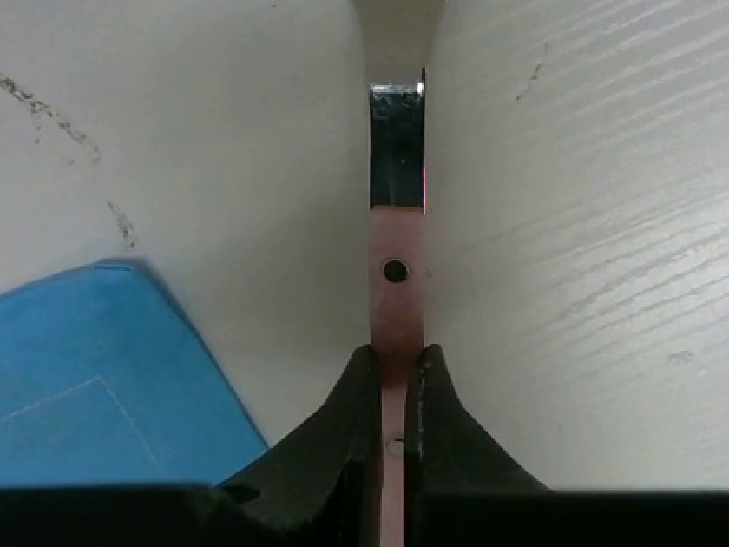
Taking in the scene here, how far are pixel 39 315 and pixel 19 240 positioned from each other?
0.018 meters

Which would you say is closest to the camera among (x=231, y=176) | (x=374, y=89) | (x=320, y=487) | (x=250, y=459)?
(x=320, y=487)

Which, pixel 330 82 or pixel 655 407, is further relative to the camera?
pixel 655 407

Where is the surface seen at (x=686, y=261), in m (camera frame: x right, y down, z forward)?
(0.070, -0.003, 0.144)

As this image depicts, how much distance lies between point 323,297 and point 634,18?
0.282ft

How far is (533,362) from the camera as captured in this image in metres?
0.158

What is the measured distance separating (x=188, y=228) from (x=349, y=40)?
2.09 inches

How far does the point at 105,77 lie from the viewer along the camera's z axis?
139 mm

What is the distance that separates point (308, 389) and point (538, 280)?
0.199 feet

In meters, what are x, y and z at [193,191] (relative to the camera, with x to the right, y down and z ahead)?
(-0.036, -0.017, 0.147)

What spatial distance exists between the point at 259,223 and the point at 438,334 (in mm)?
47

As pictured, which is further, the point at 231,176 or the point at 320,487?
the point at 231,176

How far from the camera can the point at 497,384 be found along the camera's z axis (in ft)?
0.530

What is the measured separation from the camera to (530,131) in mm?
135

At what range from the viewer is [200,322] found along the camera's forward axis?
0.161 meters

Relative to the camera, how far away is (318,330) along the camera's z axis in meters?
0.159

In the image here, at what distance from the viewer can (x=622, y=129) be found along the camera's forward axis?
0.133m

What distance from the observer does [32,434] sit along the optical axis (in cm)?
17.9

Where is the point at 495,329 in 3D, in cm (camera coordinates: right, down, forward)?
(3.0, 1.3, 15.5)

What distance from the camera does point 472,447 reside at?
9.0 centimetres

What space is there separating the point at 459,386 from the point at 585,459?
3.9cm

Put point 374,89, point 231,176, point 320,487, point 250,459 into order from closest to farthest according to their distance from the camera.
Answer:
point 320,487 → point 374,89 → point 231,176 → point 250,459

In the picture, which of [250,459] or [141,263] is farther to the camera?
[250,459]
